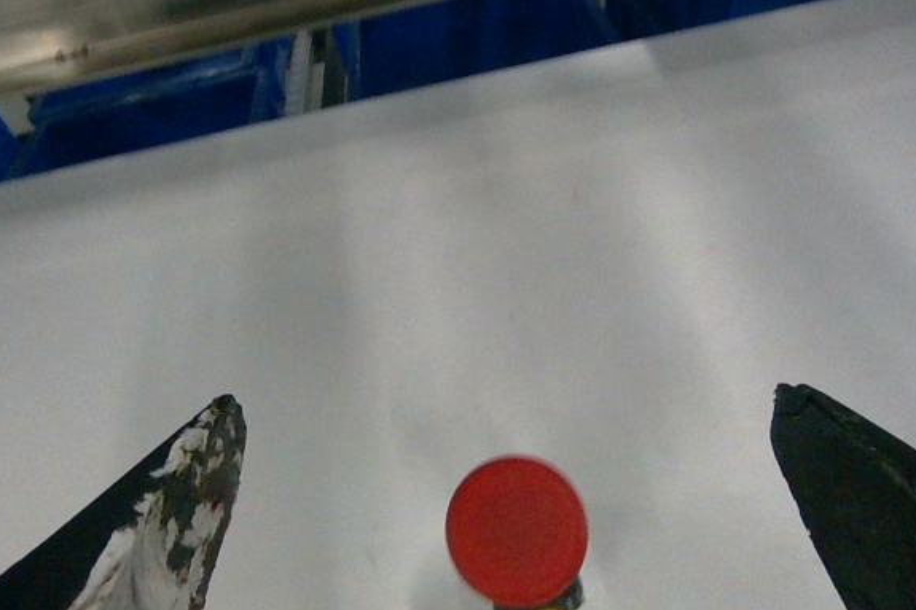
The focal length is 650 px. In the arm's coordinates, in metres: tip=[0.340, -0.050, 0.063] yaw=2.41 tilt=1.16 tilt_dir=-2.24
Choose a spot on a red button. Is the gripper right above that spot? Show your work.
Red button: pixel (516, 529)
Spot straight below the gripper: (543, 540)
Gap right in the image ≈ -0.006 m
Gap up in the image ≈ 0.002 m
Image right, in the arm's axes = (cos(yaw), sin(yaw)) = (cos(2.41), sin(2.41)) = (-0.744, 0.668)
Image up, in the arm's axes = (-sin(yaw), cos(yaw)) = (-0.668, -0.744)
Move = gap right × image right + gap up × image up = -0.006 × (-0.744, 0.668) + 0.002 × (-0.668, -0.744) = (0.003, -0.005) m
Target = tip + move = (0.340, -0.050) + (0.003, -0.005) = (0.343, -0.055) m
Length of the move = √(0.003² + (-0.005)²) = 0.006 m
Lined up (within 0.02 m)? 0.006 < 0.02, so yes
